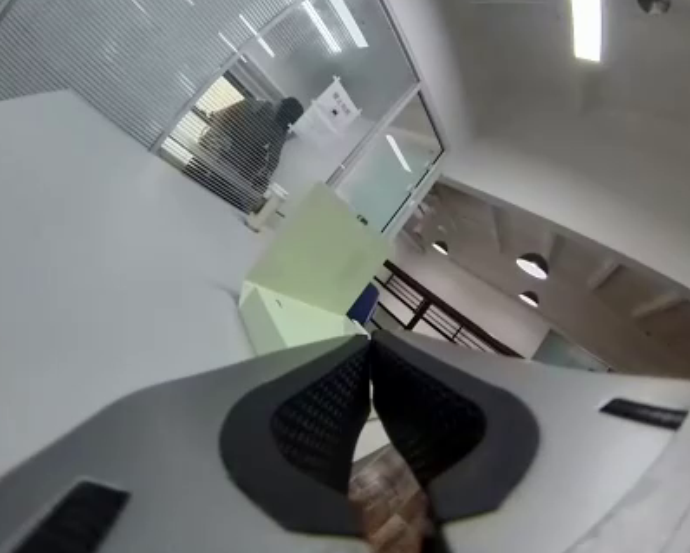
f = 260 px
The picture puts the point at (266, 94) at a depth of 1.19 m.
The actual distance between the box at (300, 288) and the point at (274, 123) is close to 1.23 m.
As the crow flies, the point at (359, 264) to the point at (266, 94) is 1.21 m.
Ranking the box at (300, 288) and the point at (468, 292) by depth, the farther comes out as the point at (468, 292).
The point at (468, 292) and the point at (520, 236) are 1.82 m apart.
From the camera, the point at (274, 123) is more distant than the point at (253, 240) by 0.47 m.
